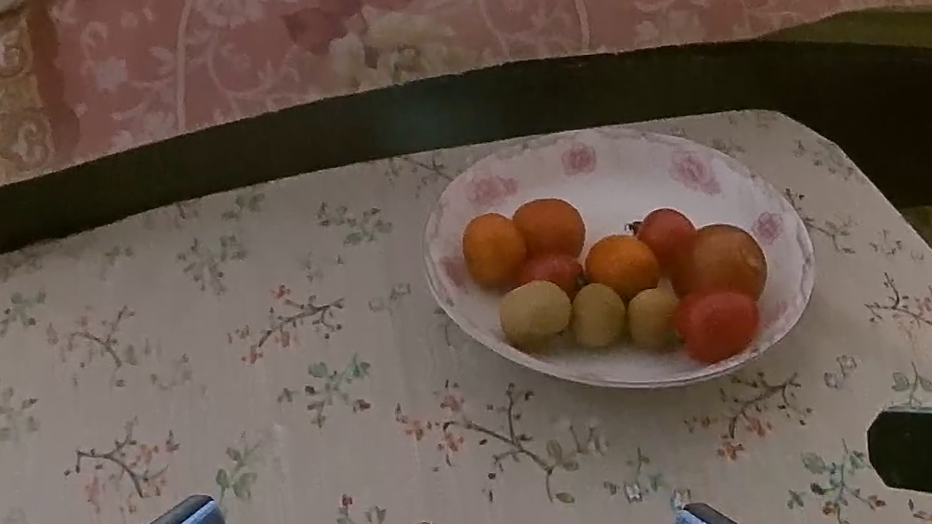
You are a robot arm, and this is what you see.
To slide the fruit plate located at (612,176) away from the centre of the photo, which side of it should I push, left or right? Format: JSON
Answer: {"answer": "left"}
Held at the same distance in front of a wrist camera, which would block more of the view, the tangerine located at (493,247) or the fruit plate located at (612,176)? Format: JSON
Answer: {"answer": "the fruit plate"}
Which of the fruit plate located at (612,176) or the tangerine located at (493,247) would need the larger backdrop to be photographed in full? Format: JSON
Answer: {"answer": "the fruit plate"}
